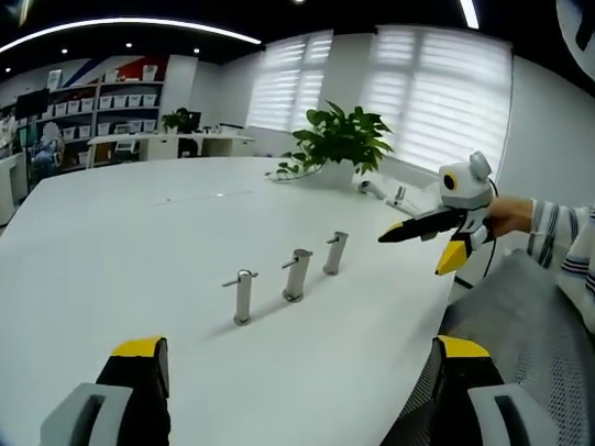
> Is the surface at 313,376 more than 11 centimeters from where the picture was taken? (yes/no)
Yes.
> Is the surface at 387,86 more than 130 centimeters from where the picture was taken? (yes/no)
Yes.
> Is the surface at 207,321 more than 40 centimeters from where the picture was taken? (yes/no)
No.
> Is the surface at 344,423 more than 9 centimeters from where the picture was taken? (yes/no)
Yes.
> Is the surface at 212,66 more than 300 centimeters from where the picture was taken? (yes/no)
Yes.
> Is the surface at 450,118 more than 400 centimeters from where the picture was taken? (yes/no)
No.
